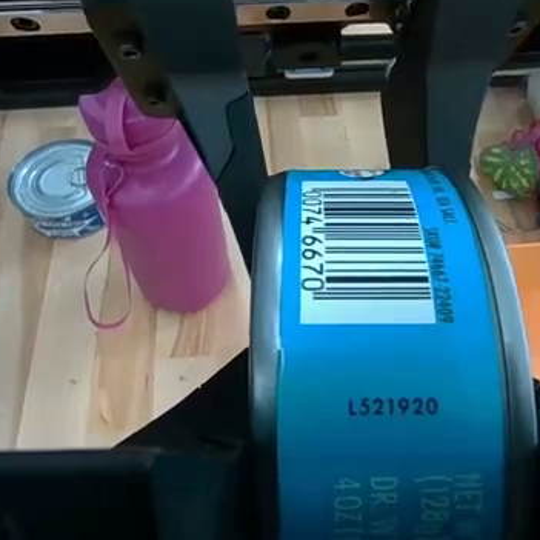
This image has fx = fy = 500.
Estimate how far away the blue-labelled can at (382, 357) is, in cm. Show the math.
True span ≈ 3.3 cm
Edge pixels: (251, 359), (526, 355)
Apparent span = √((526 - 251)² + (359 - 355)²) = 275 px
Depth = focal length · true span / apparent span = 500 · 3.3 / 275 = 6.0 cm
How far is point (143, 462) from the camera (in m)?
0.04
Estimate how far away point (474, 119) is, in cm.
11.2
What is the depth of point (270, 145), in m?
0.48
